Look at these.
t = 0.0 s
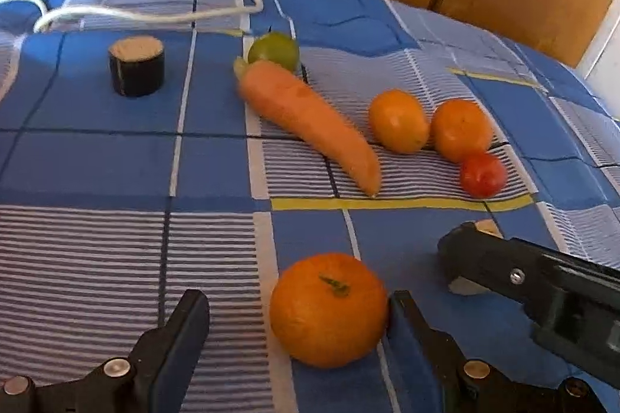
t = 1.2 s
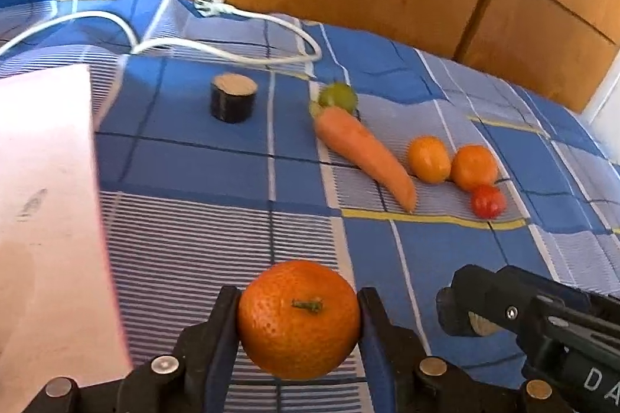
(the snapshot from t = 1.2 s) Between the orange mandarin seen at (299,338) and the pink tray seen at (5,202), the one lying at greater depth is the pink tray.
